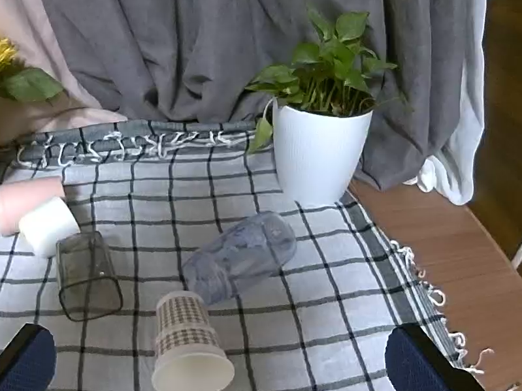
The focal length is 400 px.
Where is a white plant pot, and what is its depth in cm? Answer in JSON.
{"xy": [317, 149], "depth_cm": 51.2}
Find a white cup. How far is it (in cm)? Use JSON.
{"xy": [193, 367], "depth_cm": 32.9}
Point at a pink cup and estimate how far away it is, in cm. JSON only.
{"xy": [19, 196], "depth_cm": 50.2}
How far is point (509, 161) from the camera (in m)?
0.478
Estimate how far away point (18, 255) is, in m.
0.500
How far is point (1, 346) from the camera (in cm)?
38.9
